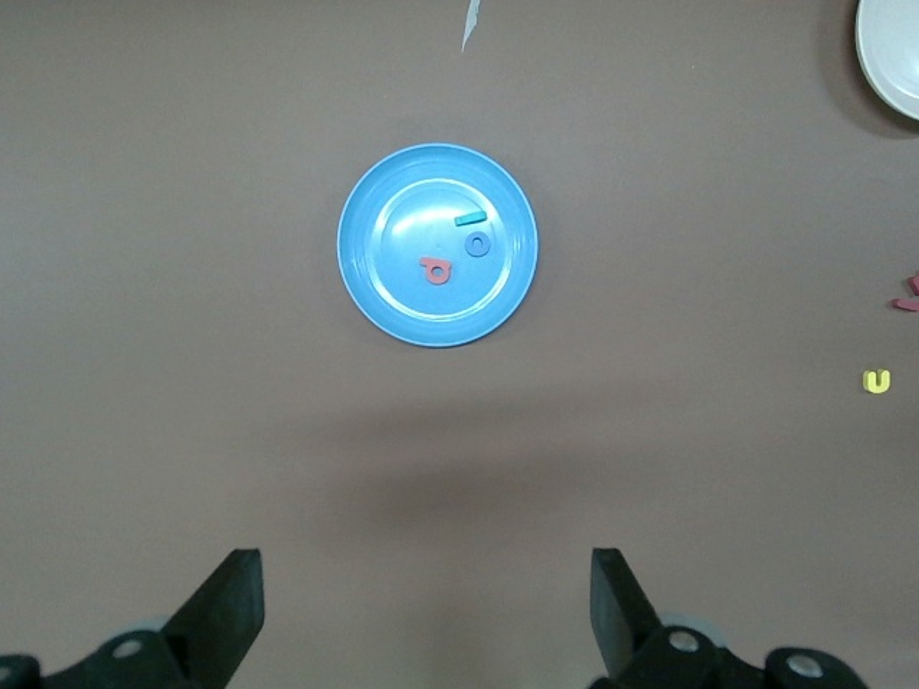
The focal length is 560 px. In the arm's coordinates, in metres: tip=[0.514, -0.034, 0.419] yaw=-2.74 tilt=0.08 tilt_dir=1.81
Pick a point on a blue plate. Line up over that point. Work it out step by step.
Blue plate: pixel (438, 244)
Spot straight below the gripper: (459, 345)
Offset right in the image ≈ -0.019 m
Offset up in the image ≈ 0.101 m
Image right, in the arm's axes = (cos(yaw), sin(yaw)) = (cos(-2.74), sin(-2.74)) = (-0.920, -0.391)
Image up, in the arm's axes = (-sin(yaw), cos(yaw)) = (0.391, -0.920)
Move = offset right · image right + offset up · image up = -0.019 · (-0.920, -0.391) + 0.101 · (0.391, -0.920) = (0.057, -0.085) m
New position = tip + move = (0.514, -0.034) + (0.057, -0.085) = (0.571, -0.119) m
Distance to move = √(0.057² + (-0.085)²) = 0.102 m
Lined up before moving (within 0.02 m)? 0.102 ≥ 0.02, so no
